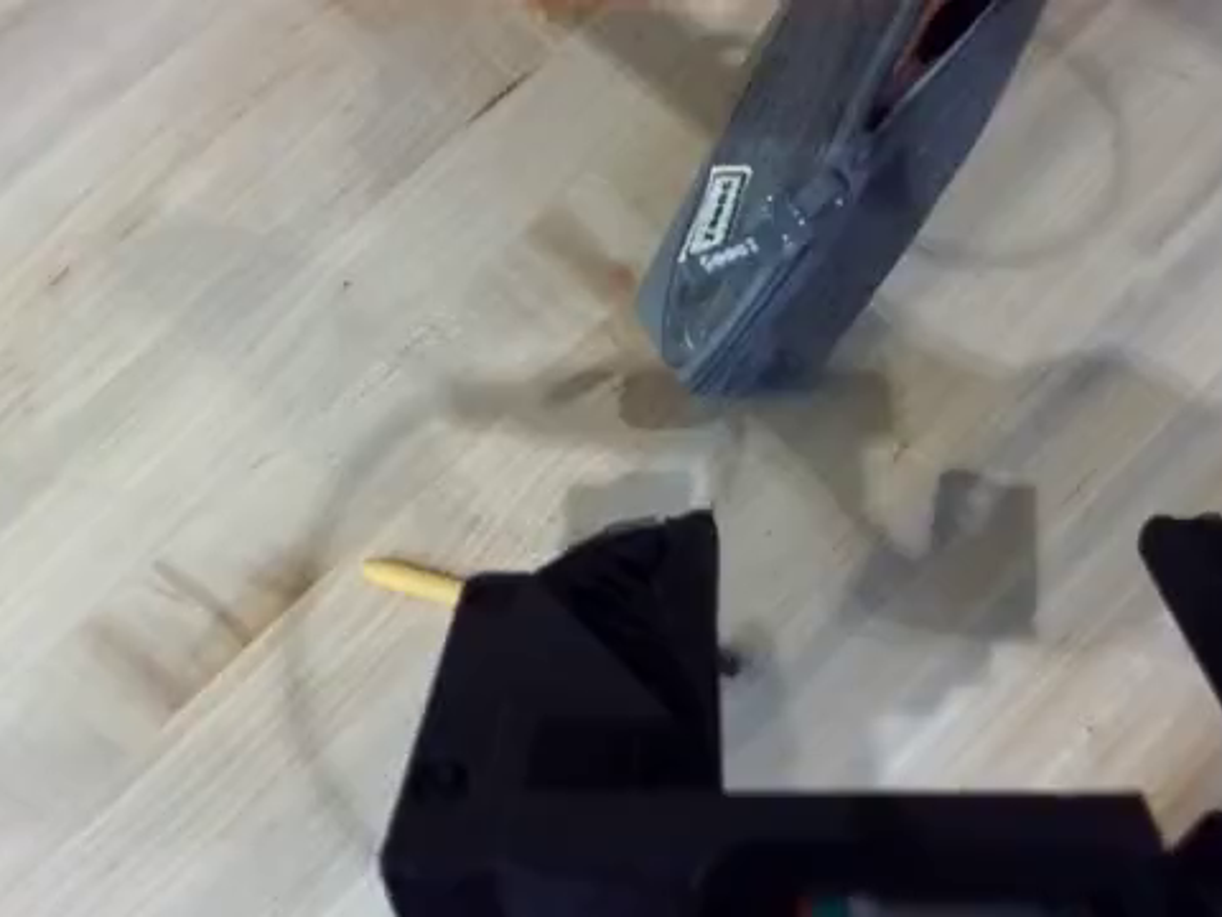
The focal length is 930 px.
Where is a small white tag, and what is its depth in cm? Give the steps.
Location: (726, 177)
Edge pixels: (703, 250), (732, 165)
Apparent size = √((732 - 703)² + (250 - 165)²) = 90 px
Physical size ≈ 3.3 cm
Distance from the camera = focal length × physical size / apparent size = 930 × 3.3 / 90 = 34.1 cm
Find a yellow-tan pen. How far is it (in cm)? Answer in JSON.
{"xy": [411, 582], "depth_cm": 34.7}
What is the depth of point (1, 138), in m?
0.342
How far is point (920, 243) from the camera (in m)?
0.380
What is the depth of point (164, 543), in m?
0.344
